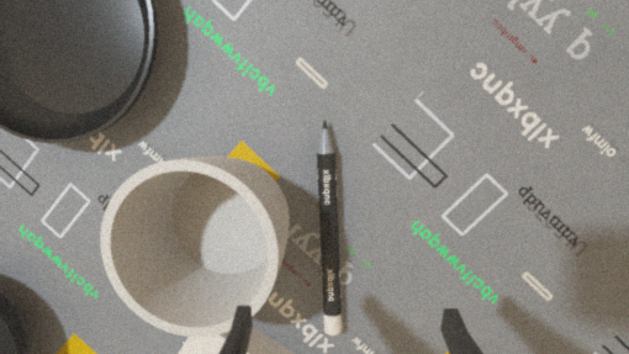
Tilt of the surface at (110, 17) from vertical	90°
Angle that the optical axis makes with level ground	79°
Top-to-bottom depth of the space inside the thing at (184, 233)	5 centimeters
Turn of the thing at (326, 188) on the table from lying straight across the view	87°
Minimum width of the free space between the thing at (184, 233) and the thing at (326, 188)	2 centimeters
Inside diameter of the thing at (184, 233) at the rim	7 centimeters
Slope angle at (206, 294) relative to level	84°
